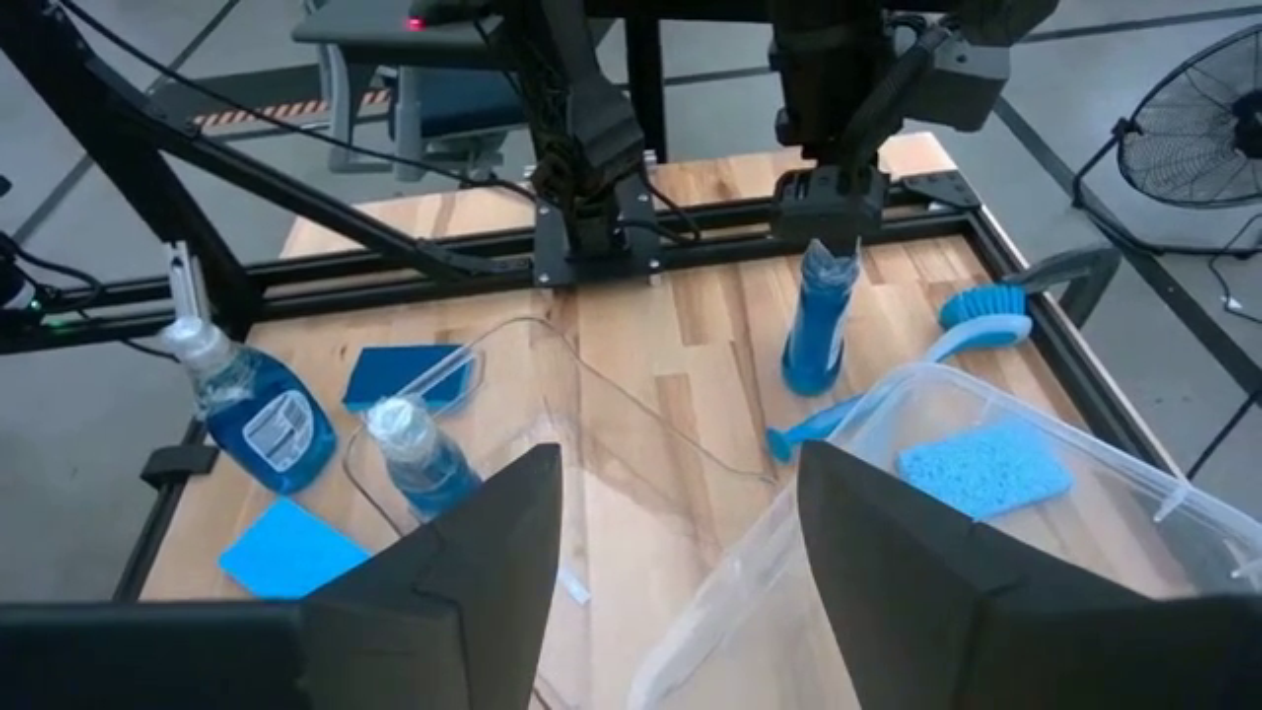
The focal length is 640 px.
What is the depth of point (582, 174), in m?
0.534
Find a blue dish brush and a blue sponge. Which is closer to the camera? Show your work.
Blue dish brush: pixel (996, 298), depth ~ 53.2 cm
Blue sponge: pixel (988, 470), depth ~ 45.5 cm
Comparison: 45.5 < 53.2
Closer to the camera: blue sponge
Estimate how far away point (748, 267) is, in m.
0.631
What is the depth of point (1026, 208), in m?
1.925
